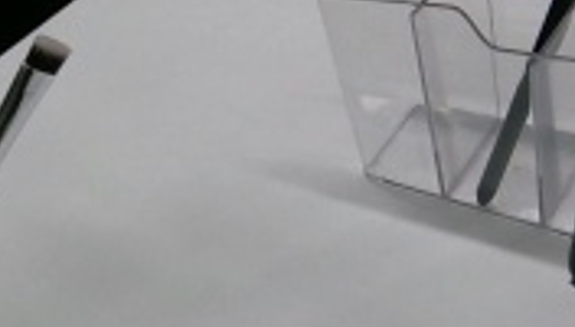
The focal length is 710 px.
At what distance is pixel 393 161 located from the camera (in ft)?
1.05

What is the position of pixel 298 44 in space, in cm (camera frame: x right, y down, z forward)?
(0.6, -7.4, 44.1)

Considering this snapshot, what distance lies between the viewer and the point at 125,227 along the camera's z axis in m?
0.35

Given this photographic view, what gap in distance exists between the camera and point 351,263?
30.4cm

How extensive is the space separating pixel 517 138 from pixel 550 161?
0.01m

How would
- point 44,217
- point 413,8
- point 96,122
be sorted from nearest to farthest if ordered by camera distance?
point 413,8 → point 44,217 → point 96,122

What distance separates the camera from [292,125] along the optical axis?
0.38 meters

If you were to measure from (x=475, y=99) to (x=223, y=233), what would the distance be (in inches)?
5.20

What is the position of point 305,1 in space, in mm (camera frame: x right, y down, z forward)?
(11, -110, 481)

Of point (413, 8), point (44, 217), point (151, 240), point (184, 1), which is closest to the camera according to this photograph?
point (413, 8)

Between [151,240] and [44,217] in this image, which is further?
[44,217]

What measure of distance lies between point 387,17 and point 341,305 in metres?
0.11

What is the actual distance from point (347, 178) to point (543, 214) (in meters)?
0.09

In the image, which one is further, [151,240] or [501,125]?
[151,240]

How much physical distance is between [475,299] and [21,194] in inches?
9.88

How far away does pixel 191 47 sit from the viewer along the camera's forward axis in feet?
1.55

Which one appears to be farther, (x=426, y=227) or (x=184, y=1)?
(x=184, y=1)

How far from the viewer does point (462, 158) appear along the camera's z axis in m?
0.29

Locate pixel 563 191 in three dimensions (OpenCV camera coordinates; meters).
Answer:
(0.099, 0.009, 0.273)

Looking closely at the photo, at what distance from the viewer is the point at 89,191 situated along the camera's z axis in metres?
0.38

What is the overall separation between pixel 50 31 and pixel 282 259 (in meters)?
0.34

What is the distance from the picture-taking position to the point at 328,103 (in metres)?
0.39

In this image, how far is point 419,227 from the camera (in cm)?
30.9
